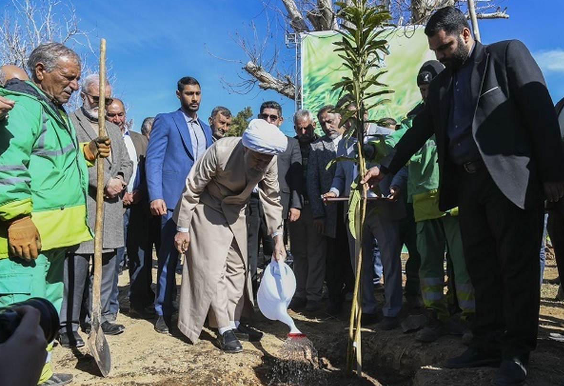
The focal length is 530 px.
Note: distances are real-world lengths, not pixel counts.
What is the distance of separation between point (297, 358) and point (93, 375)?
143cm

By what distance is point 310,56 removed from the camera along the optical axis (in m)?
8.65

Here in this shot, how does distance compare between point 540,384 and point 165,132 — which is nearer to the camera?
point 540,384

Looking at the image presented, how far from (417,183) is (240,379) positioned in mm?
1990

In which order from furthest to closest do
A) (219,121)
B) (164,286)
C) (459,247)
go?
(219,121), (164,286), (459,247)

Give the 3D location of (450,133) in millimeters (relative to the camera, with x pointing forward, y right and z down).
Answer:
(3237, 1031, -364)

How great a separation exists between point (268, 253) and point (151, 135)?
1.98m

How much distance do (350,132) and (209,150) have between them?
124 centimetres

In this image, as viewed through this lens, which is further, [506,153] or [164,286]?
[164,286]

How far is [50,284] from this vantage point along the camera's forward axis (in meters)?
3.06

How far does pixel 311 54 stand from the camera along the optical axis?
8.65 meters

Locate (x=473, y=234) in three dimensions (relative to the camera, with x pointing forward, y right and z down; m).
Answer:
(3.17, 1.15, 0.25)

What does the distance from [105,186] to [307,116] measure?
90.9 inches

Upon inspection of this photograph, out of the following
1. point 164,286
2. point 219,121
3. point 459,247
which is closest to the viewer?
point 459,247

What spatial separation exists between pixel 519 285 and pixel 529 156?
71 centimetres

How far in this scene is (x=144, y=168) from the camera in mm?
5525

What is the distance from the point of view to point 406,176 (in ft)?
15.0

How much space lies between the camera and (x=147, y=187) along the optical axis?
4791 millimetres

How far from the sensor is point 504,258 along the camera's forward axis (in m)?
2.96

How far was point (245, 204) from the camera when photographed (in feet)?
14.7

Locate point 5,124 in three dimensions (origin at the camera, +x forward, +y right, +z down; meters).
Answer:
(2.57, -1.34, -0.33)

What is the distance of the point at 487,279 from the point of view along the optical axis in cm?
317

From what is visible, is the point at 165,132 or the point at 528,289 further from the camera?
the point at 165,132
